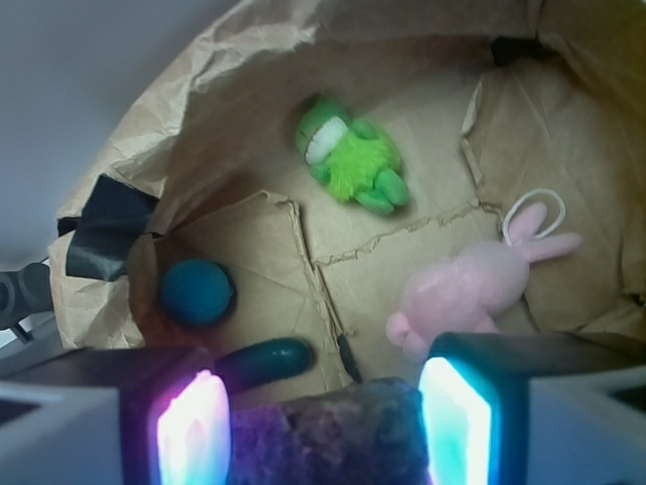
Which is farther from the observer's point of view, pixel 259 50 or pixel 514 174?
pixel 514 174

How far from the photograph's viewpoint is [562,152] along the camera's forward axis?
0.19 metres

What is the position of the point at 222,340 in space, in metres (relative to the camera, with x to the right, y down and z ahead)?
(-0.065, 0.063, 0.213)

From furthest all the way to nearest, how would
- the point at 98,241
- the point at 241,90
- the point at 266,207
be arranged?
the point at 266,207, the point at 241,90, the point at 98,241

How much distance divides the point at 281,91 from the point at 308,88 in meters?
0.02

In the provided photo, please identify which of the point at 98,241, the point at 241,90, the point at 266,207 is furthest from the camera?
the point at 266,207

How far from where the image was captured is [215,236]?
0.22m

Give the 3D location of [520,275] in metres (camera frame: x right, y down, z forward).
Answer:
(0.103, 0.017, 0.177)

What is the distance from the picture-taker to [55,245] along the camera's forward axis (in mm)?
112

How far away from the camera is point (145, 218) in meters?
0.12

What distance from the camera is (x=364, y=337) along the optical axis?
200 mm

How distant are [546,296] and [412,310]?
0.244 ft

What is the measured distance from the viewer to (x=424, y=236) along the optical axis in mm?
197

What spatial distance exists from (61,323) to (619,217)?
27.0cm

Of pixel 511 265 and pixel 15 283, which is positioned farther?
pixel 15 283

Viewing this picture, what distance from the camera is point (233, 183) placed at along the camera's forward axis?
21.4 centimetres

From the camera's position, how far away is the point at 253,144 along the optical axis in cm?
20.4

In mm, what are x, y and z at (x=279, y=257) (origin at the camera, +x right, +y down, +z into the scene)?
(-27, 9, 209)

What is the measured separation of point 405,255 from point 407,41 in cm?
12.0

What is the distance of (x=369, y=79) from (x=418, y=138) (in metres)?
0.04

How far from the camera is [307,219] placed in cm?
20.9

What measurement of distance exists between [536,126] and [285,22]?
0.493ft

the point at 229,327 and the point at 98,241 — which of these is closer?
the point at 98,241
